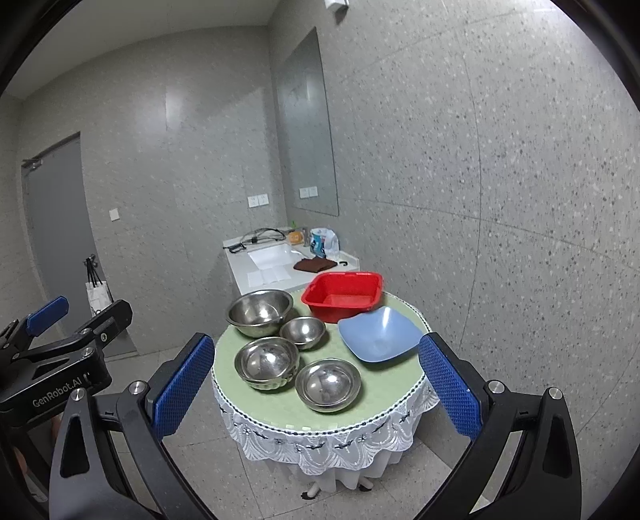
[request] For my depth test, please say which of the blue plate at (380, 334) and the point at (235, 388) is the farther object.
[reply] The blue plate at (380, 334).
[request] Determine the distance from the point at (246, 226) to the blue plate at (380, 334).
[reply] 167.8cm.
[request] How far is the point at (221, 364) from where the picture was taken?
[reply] 56.5cm.
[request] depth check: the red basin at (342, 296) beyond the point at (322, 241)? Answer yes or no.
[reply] No.
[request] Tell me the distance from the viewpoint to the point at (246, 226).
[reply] 200.5cm.
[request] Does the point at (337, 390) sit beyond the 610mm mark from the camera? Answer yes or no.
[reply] No.
